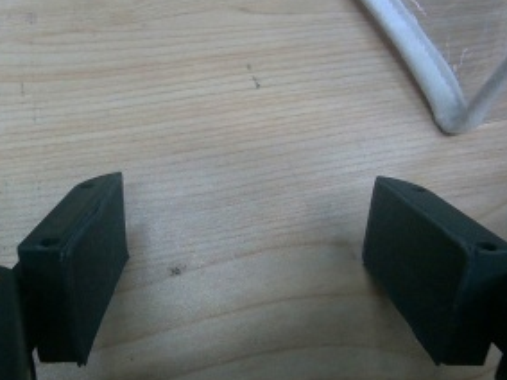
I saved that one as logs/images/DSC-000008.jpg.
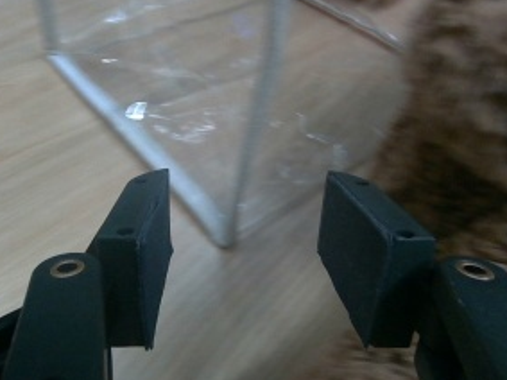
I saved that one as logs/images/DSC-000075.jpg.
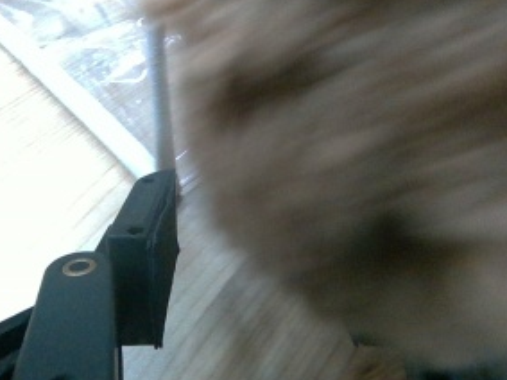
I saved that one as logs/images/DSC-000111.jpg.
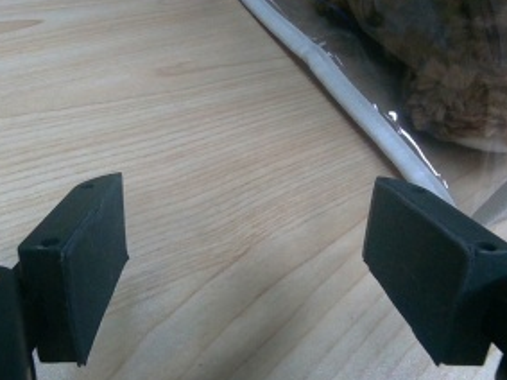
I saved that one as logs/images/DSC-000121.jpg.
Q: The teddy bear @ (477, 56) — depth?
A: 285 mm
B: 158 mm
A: B
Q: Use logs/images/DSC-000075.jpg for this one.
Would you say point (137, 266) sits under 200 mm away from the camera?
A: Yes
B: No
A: A
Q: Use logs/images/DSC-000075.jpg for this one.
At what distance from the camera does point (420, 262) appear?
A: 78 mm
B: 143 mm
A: A
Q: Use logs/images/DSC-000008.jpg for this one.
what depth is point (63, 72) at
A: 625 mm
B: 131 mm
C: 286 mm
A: B
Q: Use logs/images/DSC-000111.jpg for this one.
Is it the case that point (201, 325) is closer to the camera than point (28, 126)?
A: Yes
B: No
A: A
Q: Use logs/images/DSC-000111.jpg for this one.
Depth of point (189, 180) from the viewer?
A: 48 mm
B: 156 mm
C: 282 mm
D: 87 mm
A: B
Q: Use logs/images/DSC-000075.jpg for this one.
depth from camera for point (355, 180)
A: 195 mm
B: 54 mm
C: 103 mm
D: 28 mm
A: C
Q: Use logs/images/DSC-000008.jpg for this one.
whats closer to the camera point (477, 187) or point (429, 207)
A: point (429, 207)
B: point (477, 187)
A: A
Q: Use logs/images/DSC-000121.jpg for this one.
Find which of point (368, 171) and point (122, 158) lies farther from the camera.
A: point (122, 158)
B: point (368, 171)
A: B
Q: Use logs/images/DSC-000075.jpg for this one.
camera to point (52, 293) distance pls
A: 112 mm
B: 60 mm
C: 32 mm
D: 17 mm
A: B
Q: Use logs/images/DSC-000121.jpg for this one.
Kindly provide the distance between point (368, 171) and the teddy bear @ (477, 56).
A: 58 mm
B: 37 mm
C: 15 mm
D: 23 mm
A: A
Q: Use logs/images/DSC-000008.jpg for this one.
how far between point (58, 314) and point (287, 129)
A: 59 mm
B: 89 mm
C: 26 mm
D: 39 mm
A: B
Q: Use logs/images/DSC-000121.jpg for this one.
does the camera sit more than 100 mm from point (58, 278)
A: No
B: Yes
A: A
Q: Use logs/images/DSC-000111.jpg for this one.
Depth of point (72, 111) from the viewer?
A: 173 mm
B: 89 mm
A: A
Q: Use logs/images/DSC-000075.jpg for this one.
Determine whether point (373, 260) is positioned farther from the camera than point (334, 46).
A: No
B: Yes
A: A
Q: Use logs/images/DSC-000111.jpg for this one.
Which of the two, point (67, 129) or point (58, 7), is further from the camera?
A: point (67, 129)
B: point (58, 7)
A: B
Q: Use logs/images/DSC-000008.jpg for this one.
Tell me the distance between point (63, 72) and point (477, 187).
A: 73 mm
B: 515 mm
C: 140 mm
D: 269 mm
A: C
